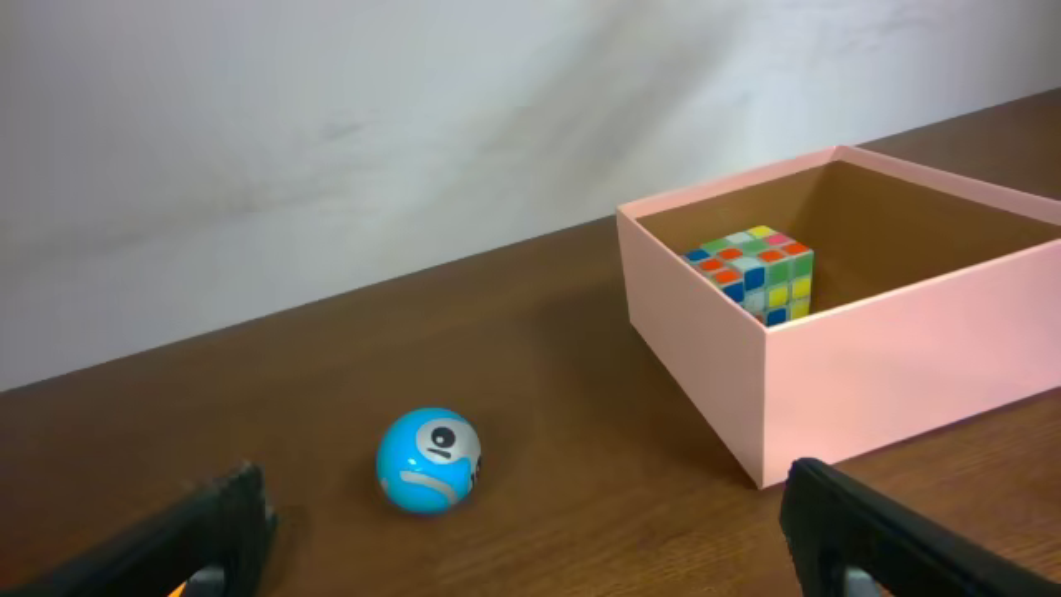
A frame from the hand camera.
If the blue ball at <428, 458> were pulled directly toward the multicoloured checkered block at <756, 264>, would it move to the left or right in the image?
Options: left | right
right
Measuring sideways from the multicoloured checkered block at <756, 264>, which edge of the frame, right or left, could a ruler reach in the shortest distance?
Options: left | right
right
When a scanner sweeps this picture from top to bottom, does it reach the blue ball at <428, 458> later than the multicoloured checkered block at <756, 264>?
Options: yes | no
yes
